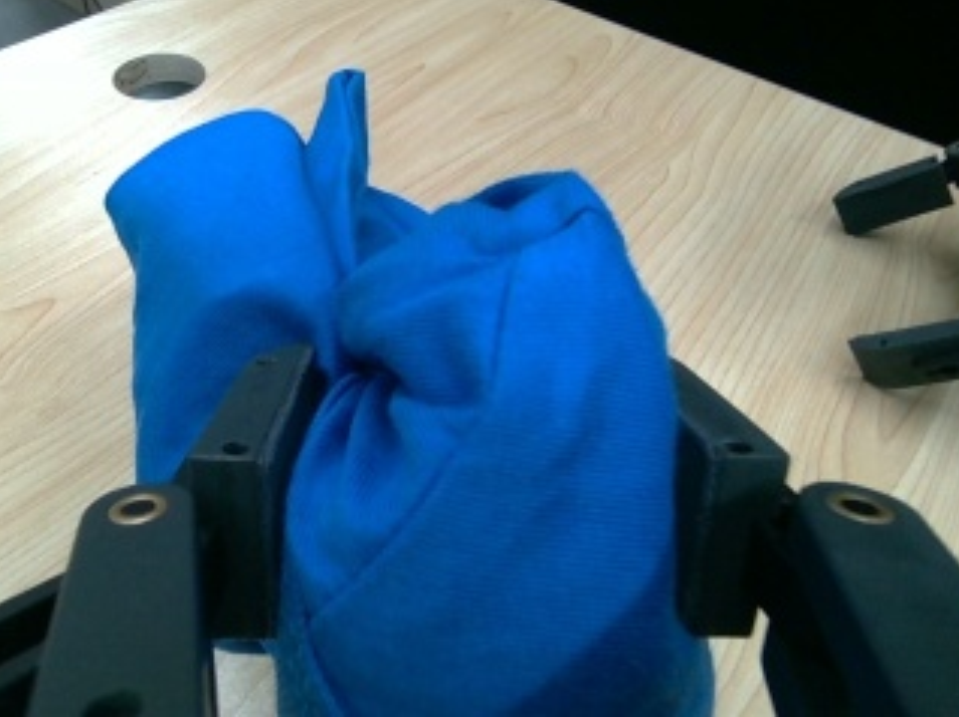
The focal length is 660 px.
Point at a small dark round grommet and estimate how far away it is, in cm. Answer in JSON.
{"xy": [161, 76], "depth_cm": 35.9}
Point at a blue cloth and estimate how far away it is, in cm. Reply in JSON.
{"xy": [481, 555], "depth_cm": 6.8}
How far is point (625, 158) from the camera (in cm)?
33.8
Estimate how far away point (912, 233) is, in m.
0.31
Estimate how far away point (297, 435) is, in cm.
8.4
